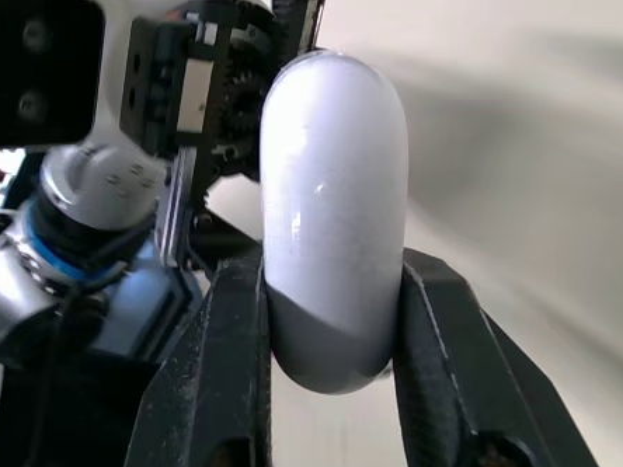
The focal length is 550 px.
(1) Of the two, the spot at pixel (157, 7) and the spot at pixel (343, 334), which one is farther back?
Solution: the spot at pixel (157, 7)
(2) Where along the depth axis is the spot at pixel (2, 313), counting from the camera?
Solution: 31.4 centimeters
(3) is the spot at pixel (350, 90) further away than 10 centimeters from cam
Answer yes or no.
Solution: no
